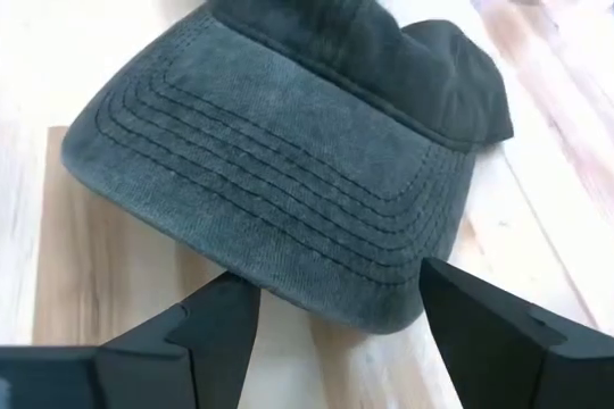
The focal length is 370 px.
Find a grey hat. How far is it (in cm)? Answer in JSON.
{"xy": [283, 134], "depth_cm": 11.6}
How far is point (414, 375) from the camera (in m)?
0.14
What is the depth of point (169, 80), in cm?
11.3
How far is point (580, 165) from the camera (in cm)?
21.7
